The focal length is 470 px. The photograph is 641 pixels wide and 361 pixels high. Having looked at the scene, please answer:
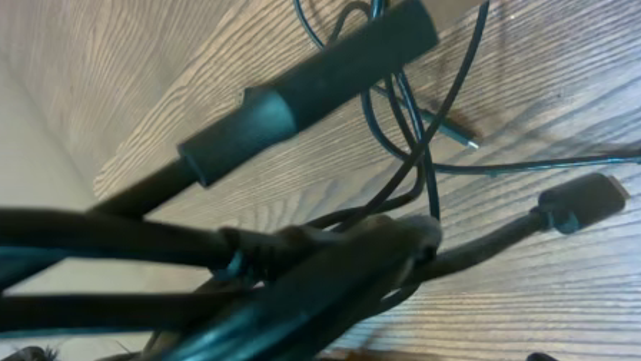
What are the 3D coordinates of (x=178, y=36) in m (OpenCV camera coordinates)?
(-0.139, -0.139, 0.451)

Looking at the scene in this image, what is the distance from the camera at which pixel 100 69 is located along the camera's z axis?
1.976 ft

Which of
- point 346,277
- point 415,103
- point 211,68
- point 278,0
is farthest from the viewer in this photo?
point 211,68

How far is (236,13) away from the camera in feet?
1.255

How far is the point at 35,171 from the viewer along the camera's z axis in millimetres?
835

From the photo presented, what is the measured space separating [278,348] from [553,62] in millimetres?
238

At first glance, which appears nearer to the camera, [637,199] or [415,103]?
[637,199]

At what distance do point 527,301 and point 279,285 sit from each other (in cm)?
30.9

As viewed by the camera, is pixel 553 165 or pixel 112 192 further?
pixel 112 192

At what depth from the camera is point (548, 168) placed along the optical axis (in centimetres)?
27.1

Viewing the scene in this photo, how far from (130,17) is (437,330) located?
437mm

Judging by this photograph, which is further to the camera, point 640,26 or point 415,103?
point 415,103

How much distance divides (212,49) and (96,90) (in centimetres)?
30.7

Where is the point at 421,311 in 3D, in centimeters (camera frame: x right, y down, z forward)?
(8.6, 11.3, 39.9)

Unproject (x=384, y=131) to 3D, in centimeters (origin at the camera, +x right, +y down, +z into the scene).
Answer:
(4.5, -3.5, 33.8)

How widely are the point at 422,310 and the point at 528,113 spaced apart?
201 mm

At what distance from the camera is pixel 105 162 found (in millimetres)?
755

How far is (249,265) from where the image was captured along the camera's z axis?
0.200ft

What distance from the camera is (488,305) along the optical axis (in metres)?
0.348

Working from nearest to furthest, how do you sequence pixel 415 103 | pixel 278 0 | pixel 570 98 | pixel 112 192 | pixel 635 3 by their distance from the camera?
pixel 635 3 → pixel 570 98 → pixel 415 103 → pixel 278 0 → pixel 112 192

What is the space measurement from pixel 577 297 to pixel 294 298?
29.4cm

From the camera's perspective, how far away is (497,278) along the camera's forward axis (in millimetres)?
331

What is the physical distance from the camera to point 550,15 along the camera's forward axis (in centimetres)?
23.7
